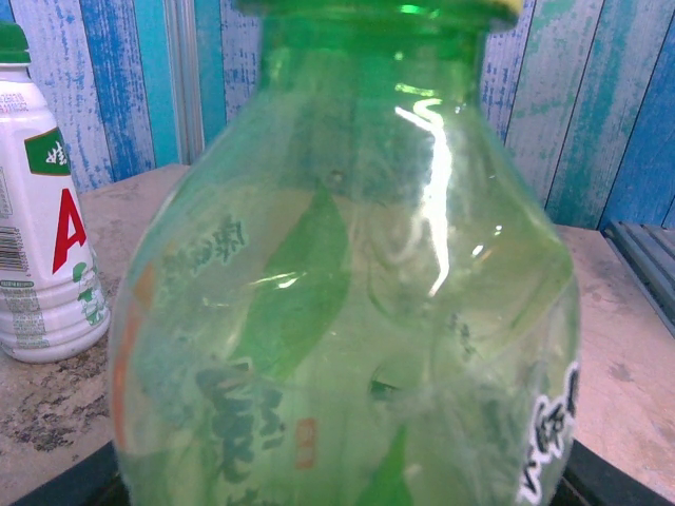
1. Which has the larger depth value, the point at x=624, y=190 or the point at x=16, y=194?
the point at x=624, y=190
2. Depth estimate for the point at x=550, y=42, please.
21.6 inches
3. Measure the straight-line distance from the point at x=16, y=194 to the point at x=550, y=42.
24.4 inches
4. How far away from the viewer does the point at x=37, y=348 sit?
10.3 inches
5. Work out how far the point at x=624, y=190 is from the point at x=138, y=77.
30.3 inches
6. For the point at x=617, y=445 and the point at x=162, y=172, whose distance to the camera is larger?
the point at x=162, y=172
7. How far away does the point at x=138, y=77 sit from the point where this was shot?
25.9 inches
